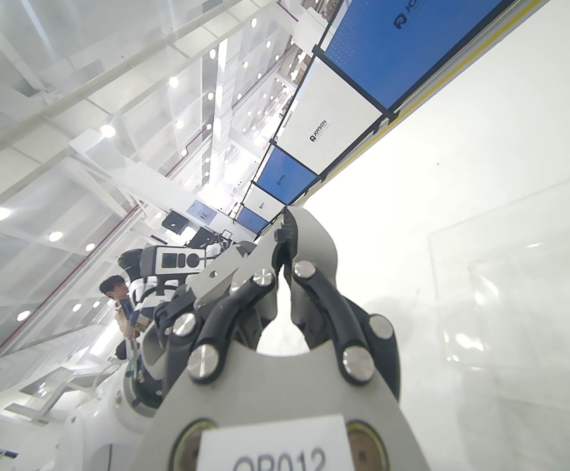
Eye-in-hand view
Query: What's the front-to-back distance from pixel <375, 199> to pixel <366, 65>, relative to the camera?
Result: approx. 1.44 m
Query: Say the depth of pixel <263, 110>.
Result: approx. 7.17 m
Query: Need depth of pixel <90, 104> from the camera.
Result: approx. 4.04 m
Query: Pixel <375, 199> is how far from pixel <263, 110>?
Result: approx. 8.00 m
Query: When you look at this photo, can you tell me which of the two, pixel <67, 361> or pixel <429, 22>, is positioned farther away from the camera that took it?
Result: pixel <67, 361>
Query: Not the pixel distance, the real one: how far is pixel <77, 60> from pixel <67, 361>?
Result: approx. 7.80 m
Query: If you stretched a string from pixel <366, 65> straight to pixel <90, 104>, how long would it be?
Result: approx. 5.38 m
